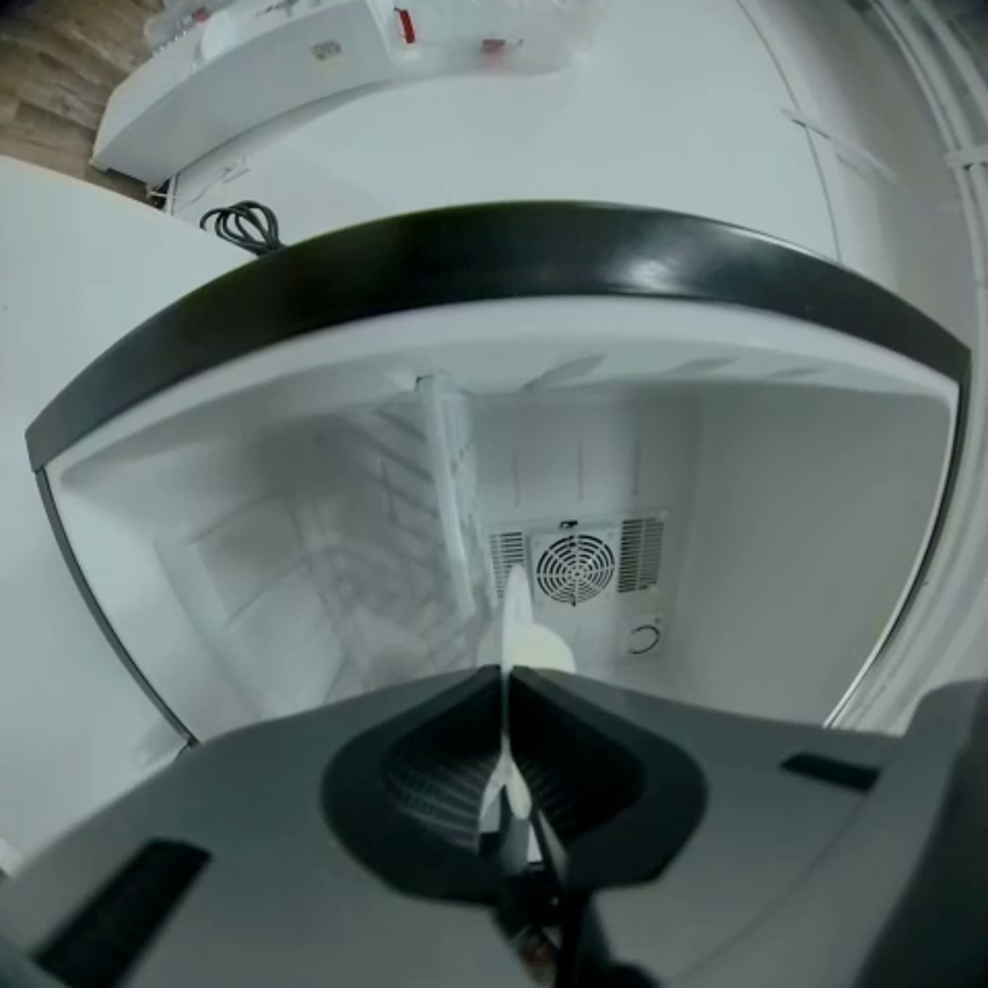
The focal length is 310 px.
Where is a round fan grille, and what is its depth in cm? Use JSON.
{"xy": [576, 568], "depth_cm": 30.3}
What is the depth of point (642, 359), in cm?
7.6
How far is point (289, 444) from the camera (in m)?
0.233
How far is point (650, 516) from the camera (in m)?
0.295
